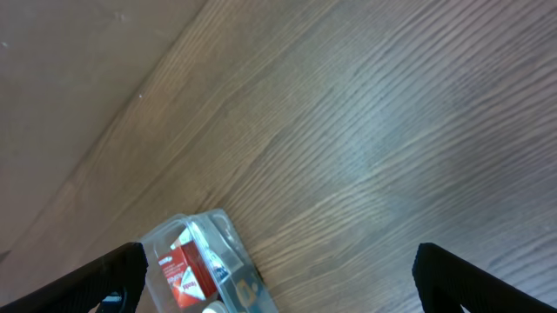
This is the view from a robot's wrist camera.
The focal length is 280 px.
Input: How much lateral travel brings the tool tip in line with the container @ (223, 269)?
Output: From here, 82 millimeters left.
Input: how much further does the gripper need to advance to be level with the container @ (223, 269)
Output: Roughly 246 millimeters.
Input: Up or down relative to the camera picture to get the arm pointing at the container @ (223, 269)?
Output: The gripper should go down.
